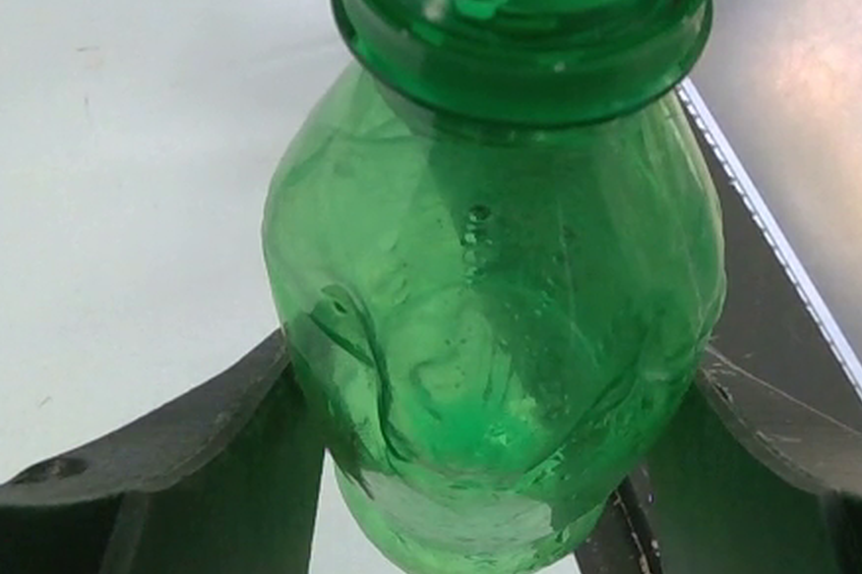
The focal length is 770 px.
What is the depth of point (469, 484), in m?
0.094
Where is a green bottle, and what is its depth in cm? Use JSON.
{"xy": [494, 248], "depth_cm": 8.1}
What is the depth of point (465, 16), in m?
0.067
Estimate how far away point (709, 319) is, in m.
0.099
